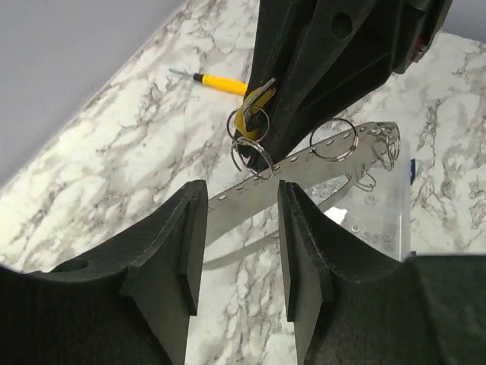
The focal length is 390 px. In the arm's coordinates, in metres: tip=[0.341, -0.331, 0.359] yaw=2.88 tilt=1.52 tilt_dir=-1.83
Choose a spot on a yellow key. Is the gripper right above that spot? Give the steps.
Yellow key: at (258, 99)
Going straight down, the gripper lands at: (281, 346)
Offset right in the image ≈ 0.008 m (measured parallel to the ground, though from here the point appears left of the landing spot)
Offset up in the image ≈ 0.035 m
Image right, in the arm's axes = (cos(yaw), sin(yaw)) = (cos(2.88), sin(2.88)) = (-0.966, 0.259)
Image up, in the arm's axes = (-sin(yaw), cos(yaw)) = (-0.259, -0.966)
Move = offset right · image right + offset up · image up = 0.008 · (-0.966, 0.259) + 0.035 · (-0.259, -0.966) = (-0.017, -0.032) m
Goal = tip + move = (0.341, -0.331) + (-0.017, -0.032) = (0.324, -0.363) m
Distance to move = √((-0.017)² + (-0.032)²) = 0.036 m
Lined up (within 0.02 m)? 0.036 ≥ 0.02, so no
